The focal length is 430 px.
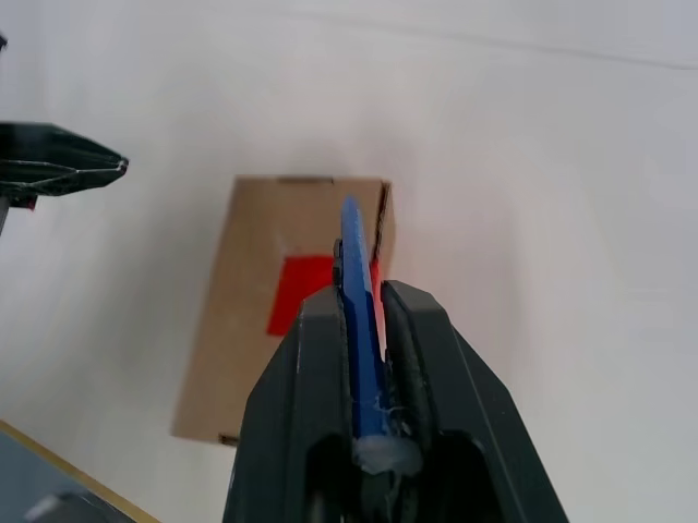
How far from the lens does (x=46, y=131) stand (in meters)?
0.197

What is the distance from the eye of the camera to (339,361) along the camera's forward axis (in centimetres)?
6.5

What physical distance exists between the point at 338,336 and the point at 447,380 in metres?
0.018

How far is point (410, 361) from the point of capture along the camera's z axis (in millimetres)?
68

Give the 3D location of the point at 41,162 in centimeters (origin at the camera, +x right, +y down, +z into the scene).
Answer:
(-13.6, -4.5, 19.4)

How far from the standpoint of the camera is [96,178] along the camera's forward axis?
203 millimetres

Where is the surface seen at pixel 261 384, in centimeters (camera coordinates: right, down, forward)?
(-1.2, 1.8, 6.4)

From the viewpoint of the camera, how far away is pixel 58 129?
0.200 meters

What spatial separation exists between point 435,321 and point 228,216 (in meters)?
0.189

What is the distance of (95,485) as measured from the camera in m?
0.274

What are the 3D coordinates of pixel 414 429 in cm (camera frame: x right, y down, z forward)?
(1.1, 2.5, 6.3)

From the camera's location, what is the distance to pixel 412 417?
0.064 m

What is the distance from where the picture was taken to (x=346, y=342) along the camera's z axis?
0.229 feet

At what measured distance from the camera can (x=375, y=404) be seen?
6.6 cm

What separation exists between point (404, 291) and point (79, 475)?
29.9cm
